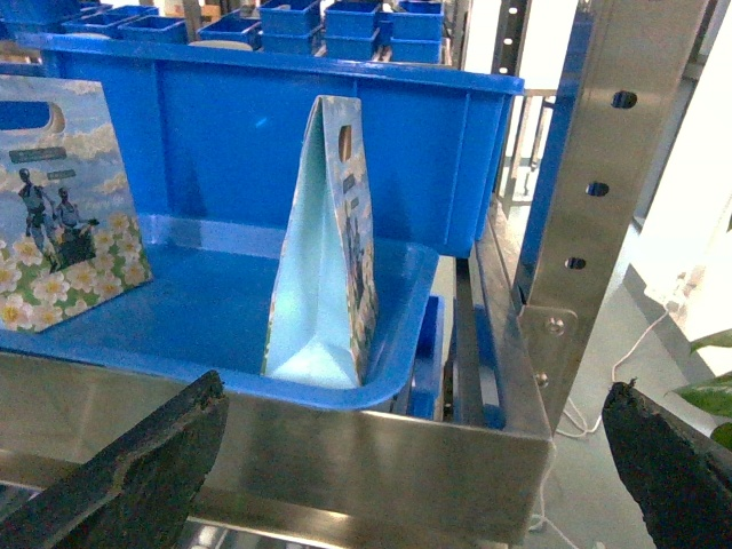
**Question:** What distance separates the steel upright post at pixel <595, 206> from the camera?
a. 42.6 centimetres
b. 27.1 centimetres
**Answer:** b

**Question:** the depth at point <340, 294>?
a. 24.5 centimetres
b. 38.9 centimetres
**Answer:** a

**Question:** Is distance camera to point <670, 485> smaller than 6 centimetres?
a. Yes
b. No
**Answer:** b

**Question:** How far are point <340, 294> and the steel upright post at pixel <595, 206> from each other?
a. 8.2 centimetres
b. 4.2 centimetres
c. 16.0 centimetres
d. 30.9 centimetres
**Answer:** c

